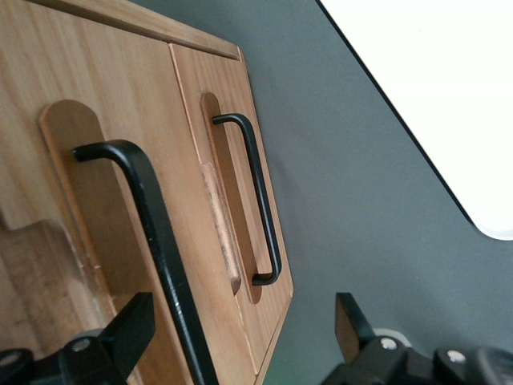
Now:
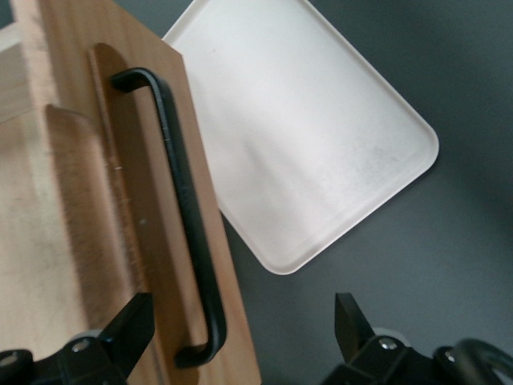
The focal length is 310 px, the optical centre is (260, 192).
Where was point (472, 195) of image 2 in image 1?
out of view
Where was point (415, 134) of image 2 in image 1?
out of view
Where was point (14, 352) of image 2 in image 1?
on the gripper
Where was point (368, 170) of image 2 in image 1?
out of view
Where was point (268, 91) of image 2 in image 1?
out of view
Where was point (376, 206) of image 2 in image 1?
out of view
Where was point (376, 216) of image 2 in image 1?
out of view
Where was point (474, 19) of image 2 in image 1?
out of view
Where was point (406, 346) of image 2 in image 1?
on the gripper
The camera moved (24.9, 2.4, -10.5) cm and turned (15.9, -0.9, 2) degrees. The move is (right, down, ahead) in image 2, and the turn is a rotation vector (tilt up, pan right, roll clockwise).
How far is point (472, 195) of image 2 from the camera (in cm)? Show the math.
Same point in image 1: out of view, so can't triangulate
Depth ~ 35.1 cm
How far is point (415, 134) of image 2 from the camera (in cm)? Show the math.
Same point in image 1: out of view, so can't triangulate
Depth ~ 36.6 cm
